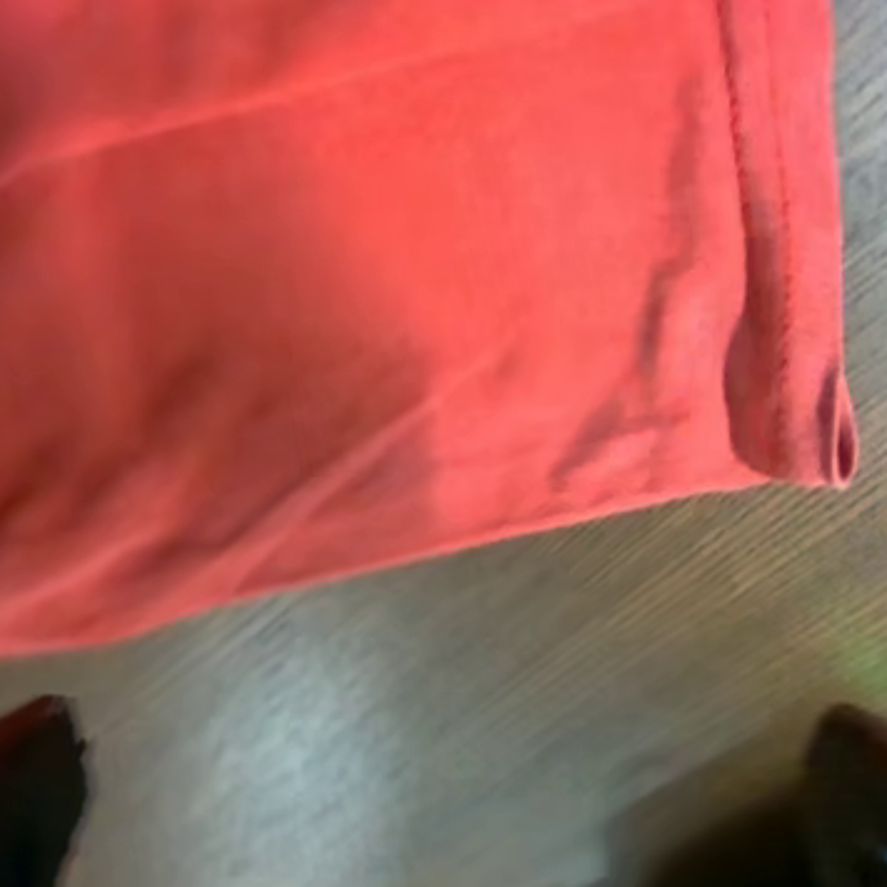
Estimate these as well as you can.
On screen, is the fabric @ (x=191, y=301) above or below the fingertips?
Above

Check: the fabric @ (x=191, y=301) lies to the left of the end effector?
Yep

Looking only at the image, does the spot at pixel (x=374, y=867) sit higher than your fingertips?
Nope

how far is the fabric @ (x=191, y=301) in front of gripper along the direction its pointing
Approximately 0.071 meters

